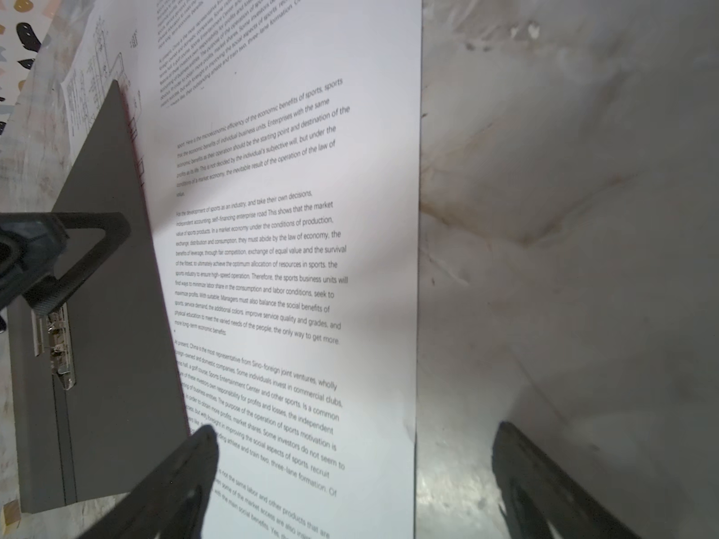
- Could you figure out which of pixel (529, 422) and pixel (160, 356) is farther away?
- Pixel (160, 356).
- Ranking pixel (693, 154) and pixel (457, 88) by distance from the camera, which comes out farther?
- Pixel (457, 88).
- Estimate the distance from the camera to pixel (21, 265). Roughly is fine.
- Around 4 inches.
- Estimate the depth separation of pixel (253, 489) relative to pixel (452, 497). Roughly is fine.
- Around 2 inches.
- Kindly provide the distance between pixel (693, 154) and pixel (452, 497). Roughly is fine.
- Around 5 inches.
